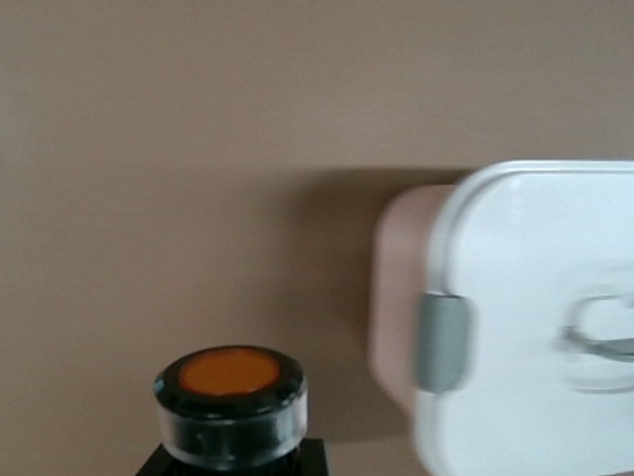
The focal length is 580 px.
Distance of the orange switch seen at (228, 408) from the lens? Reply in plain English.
From the look of it, the orange switch seen at (228, 408) is 0.114 metres from the camera.
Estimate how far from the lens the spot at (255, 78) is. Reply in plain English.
The spot at (255, 78) has a depth from the camera of 0.471 metres.
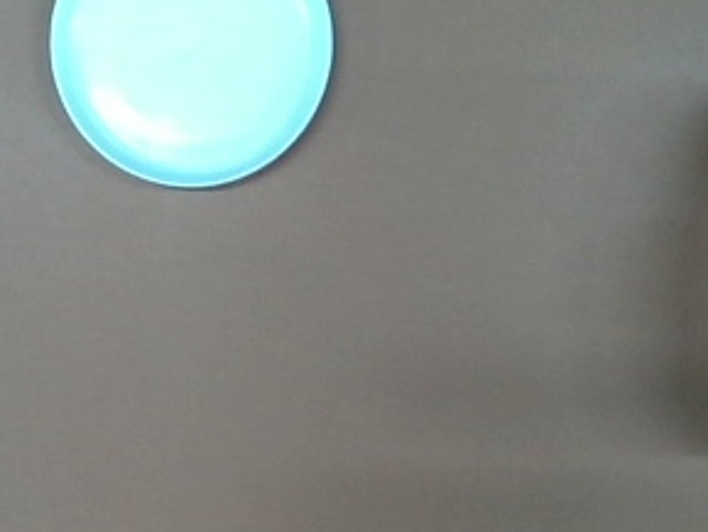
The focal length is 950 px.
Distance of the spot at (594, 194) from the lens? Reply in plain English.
From the look of it, the spot at (594, 194) is 0.679 metres from the camera.
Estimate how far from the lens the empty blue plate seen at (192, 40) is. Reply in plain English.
The empty blue plate seen at (192, 40) has a depth from the camera of 0.639 metres.
